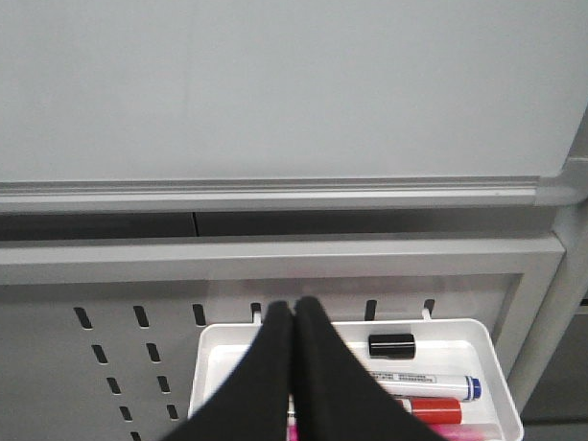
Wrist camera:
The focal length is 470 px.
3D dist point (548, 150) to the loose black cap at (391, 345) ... 16.2 cm
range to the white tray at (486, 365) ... 31.0 cm
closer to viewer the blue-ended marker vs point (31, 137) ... point (31, 137)
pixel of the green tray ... green tray not found
